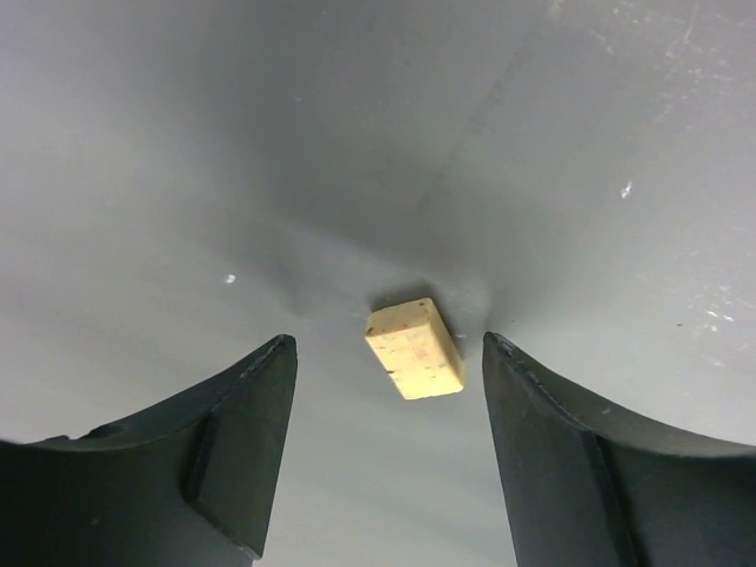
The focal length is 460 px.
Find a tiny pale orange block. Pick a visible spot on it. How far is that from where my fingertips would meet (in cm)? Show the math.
Where the fingertips would meet: pixel (387, 343), depth ≈ 14.9 cm
Tiny pale orange block: pixel (414, 347), depth ≈ 14.1 cm
Forward = object depth - fingertip depth = 14.1 - 14.9 = -0.8 cm
Right of the fingertips ≈ 0.8 cm
Down from the fingertips ≈ 0.0 cm
Straight-line distance = √(forward² + right² + down²) = √((-0.8)² + 0.8² + 0.0²) = 1.1 cm
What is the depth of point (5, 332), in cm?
18.7
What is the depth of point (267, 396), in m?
0.114
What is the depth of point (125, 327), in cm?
17.4
